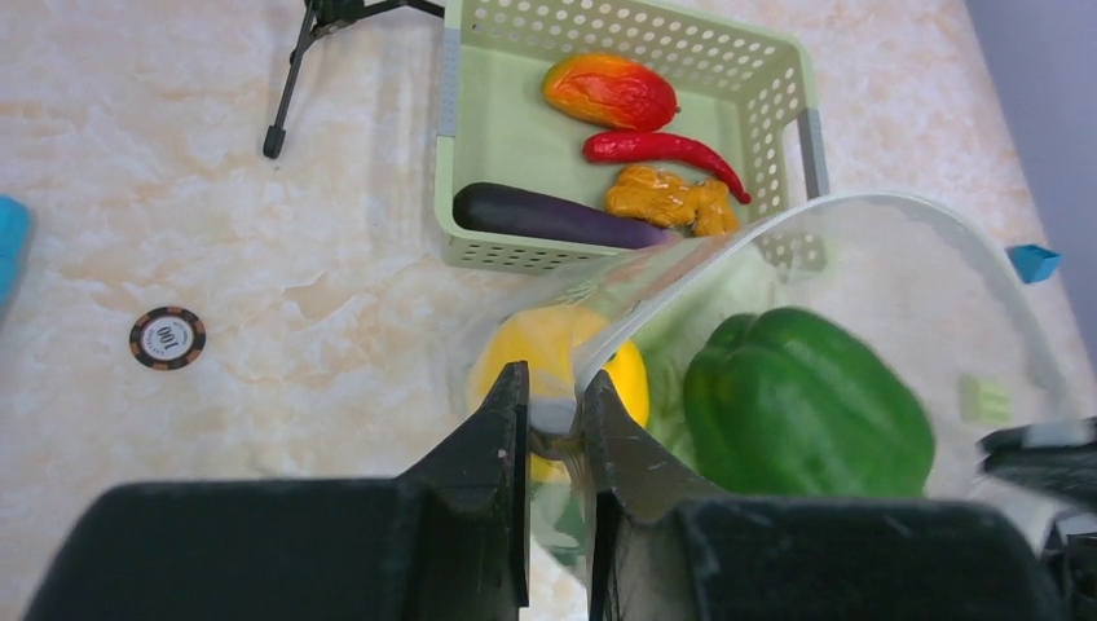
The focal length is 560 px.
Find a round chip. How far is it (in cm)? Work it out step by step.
Location: (170, 329)
Opposite edges: (167, 307), (167, 369)
Span in pixels = 369 - 307 = 62 px
Physical span: about 3.8 cm
Depth = focal length * physical span / span in pixels = 560 * 3.8 / 62 = 34.3 cm
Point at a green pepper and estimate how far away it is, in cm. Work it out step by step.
Location: (805, 417)
Opposite edges: (683, 399), (918, 403)
Span in pixels = sqrt((918 - 683)^2 + (403 - 399)^2) = 235 px
Physical span: about 7.5 cm
Depth = focal length * physical span / span in pixels = 560 * 7.5 / 235 = 17.9 cm
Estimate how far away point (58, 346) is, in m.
0.322
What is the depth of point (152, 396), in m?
0.330
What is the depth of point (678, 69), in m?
0.486
